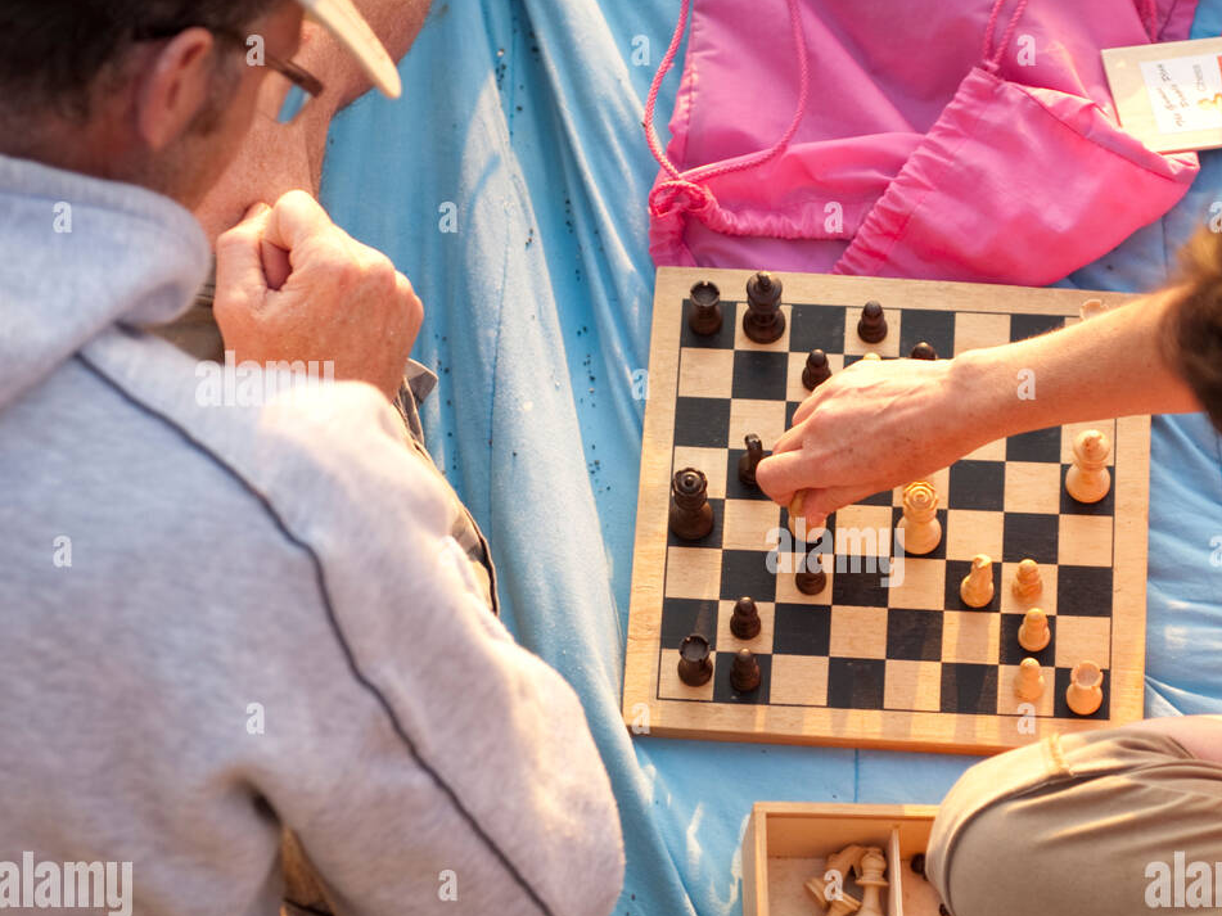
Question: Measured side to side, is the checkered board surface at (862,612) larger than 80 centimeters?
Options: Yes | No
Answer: No

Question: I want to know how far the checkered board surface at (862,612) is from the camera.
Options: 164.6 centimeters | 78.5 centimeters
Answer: 164.6 centimeters

